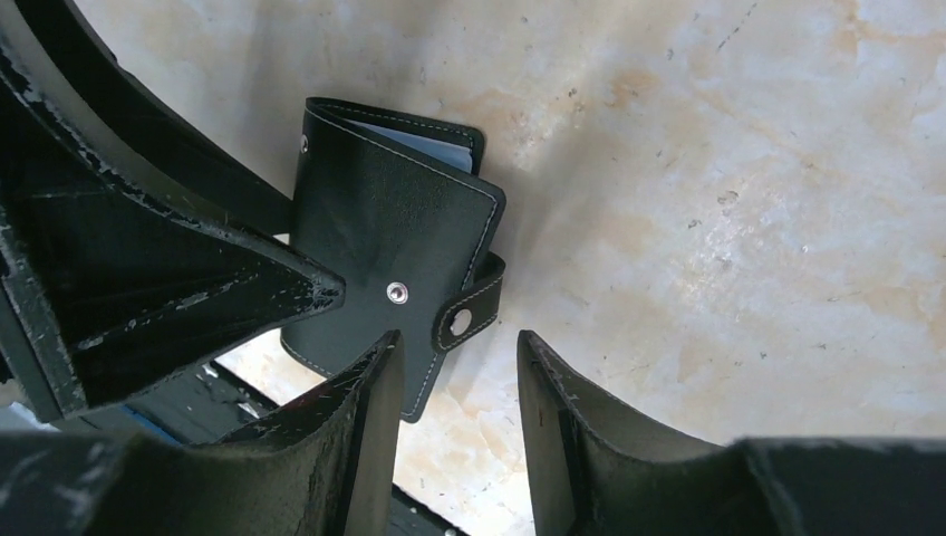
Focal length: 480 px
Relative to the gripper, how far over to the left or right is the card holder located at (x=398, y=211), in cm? Roughly 2.2 cm left.
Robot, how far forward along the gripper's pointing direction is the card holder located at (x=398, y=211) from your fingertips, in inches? The card holder located at (x=398, y=211) is 1.8 in ahead.
